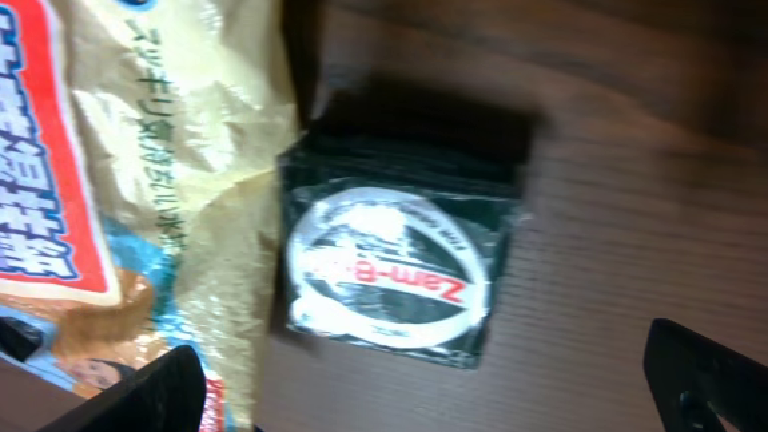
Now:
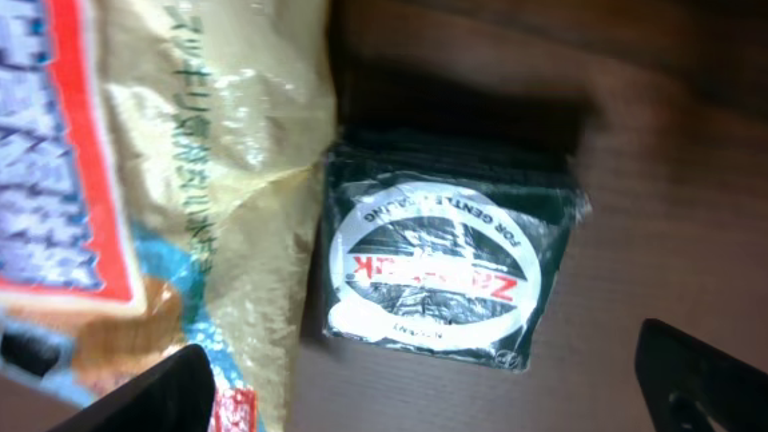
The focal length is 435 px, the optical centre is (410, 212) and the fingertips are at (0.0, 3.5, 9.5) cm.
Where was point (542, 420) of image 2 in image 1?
[507, 419]
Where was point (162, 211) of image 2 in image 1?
[133, 209]
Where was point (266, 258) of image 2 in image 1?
[231, 255]
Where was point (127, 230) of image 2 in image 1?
[99, 225]
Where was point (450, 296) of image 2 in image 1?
[403, 296]
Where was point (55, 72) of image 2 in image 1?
[26, 79]
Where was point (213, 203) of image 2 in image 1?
[182, 202]
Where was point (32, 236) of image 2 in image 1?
[13, 229]
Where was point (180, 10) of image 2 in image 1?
[139, 23]
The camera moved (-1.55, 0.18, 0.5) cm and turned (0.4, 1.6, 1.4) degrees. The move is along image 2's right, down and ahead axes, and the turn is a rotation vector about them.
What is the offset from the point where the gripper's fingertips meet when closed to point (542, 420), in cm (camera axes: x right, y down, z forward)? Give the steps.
In image 1: (507, 419)
Lens distortion: small
Corrected for the turn = (507, 419) rotated by (-0.4, -1.6, -1.4) degrees = (500, 419)
Disparity in x = 500 - 542 = -42 px
Pixels from centre = 500 - 410 = 90 px
Depth = (focal length * move right - pixels from centre * move ahead) / disparity = (435 * (-1.55) - 90 * 0.5) / (-42) = (-674.25 - 45) / (-42) = -719.25 / (-42) = 17.1 cm
Right of the camera ≈ 5.3 cm
Down from the camera ≈ 8.3 cm
From the fingertips = (right, down, depth) - fingertips = (5.3, 8.3, 17.1) - (0.0, 3.5, 9.5) = (5.3, 4.8, 7.6) cm
Would closing now pinch that exact spot? no
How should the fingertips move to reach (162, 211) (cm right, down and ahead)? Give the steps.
In image 1: (133, 209)
Lens distortion: small
Corrected for the turn = (133, 209) rotated by (-0.4, -1.6, -1.4) degrees = (116, 219)
Disparity in x = 116 - 162 = -46 px
Pixels from centre = 116 - 410 = -294 px
Depth = (focal length * move right - pixels from centre * move ahead) / disparity = (435 * (-1.55) - (-294) * 0.5) / (-46) = (-674.25 - (-147)) / (-46) = -527.25 / (-46) = 11.5 cm
Right of the camera = (x - centre x) * depth / focal length = (162 - 410) * 11.5 / 435 = -6.6 cm
Down from the camera = (y - centre y) * depth / focal length = (211 - 212) * 11.5 / 435 = 0.0 cm
From the fingertips = (right, down, depth) - fingertips = (-6.6, 0.0, 11.5) - (0.0, 3.5, 9.5) = (-6.6, -3.5, 2.0) cm
Would closing now pinch that exact spot? no
